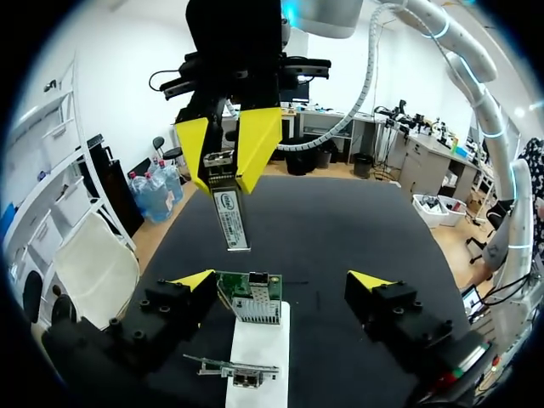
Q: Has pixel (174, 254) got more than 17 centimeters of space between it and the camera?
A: Yes.
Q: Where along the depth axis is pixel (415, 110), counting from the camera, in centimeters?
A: ~194.6 centimeters.
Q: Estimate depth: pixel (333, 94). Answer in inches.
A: ~86.6 inches.
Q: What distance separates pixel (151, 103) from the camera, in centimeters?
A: ~159.4 centimeters.
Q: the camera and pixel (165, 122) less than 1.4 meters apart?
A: No.
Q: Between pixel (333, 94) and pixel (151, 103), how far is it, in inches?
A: ~101.5 inches.
